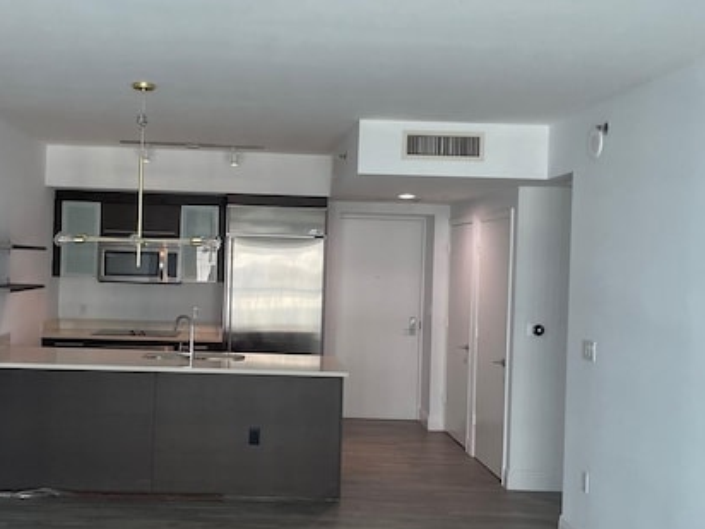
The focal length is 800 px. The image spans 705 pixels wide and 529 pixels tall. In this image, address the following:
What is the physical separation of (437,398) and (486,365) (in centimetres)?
140

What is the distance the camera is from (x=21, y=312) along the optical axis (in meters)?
5.95

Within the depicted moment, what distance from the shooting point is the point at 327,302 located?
7.67 m

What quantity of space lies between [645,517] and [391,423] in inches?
158

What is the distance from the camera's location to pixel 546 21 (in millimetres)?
2898

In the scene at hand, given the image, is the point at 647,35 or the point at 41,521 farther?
the point at 41,521

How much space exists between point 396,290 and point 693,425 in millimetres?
4580

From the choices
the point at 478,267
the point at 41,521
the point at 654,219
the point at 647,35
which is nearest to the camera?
the point at 647,35

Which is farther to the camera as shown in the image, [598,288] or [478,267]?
[478,267]

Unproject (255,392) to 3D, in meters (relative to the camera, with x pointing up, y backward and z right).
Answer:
(-0.83, -5.16, -0.63)

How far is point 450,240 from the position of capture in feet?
24.5

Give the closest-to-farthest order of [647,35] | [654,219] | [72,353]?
[647,35], [654,219], [72,353]

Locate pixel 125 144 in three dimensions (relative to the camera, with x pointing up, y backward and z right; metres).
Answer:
(0.96, -6.32, -1.82)

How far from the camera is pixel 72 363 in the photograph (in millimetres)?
4945

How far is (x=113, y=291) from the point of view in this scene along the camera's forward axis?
7247 mm

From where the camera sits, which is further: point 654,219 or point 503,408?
point 503,408

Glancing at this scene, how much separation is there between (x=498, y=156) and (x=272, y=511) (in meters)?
2.59

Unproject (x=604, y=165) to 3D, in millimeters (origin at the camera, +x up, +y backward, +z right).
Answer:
(515, -4296, 1302)

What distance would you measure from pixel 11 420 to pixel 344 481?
89.5 inches

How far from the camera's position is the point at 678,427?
348 cm

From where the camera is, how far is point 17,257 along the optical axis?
577 cm

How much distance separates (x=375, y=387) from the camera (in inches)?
308

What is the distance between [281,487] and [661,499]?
7.94 feet
